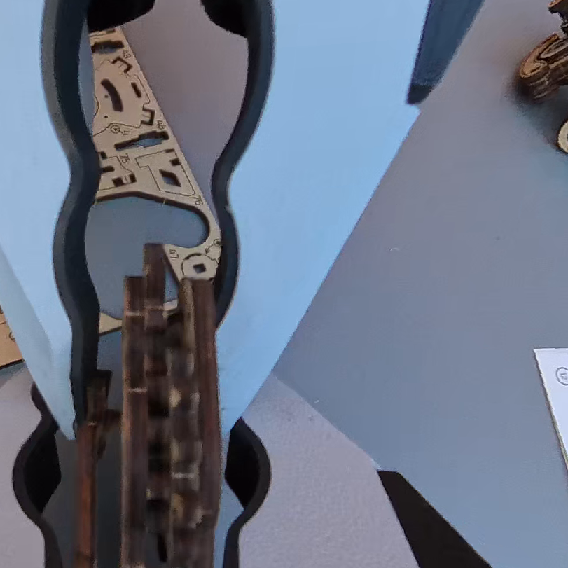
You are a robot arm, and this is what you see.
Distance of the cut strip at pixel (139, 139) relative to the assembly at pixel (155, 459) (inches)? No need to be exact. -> 6 inches
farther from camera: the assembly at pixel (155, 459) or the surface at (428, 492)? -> the surface at (428, 492)
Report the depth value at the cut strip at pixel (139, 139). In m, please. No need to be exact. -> 0.20 metres
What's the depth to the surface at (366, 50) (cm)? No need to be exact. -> 8 centimetres
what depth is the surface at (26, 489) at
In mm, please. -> 80 millimetres
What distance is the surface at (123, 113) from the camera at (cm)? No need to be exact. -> 20 centimetres
